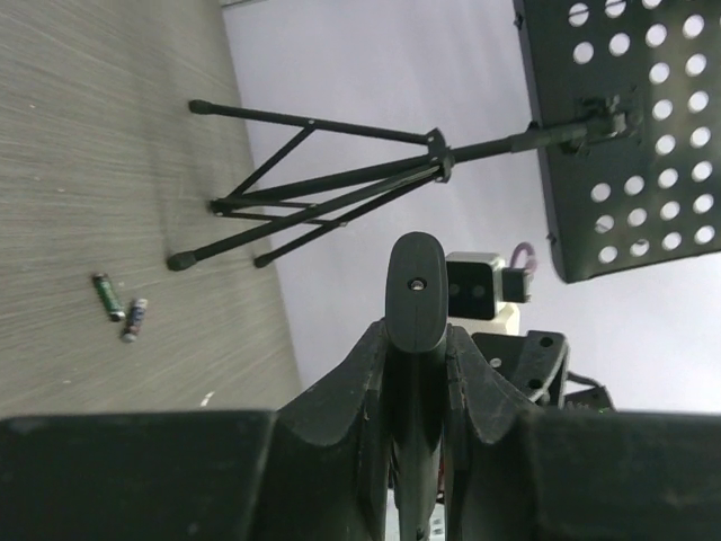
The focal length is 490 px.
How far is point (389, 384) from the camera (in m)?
0.11
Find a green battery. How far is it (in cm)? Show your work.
Location: (101, 281)
Endpoints: (98, 274), (119, 320)
Apparent size = √((119 - 98)² + (320 - 274)²) = 51 px
Actual size ≈ 4.2 cm
Distance = focal length × actual size / apparent size = 490 × 4.2 / 51 = 40.4 cm
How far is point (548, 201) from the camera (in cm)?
65.6
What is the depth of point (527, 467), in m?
0.04
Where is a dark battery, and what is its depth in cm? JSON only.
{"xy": [135, 320], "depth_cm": 42.9}
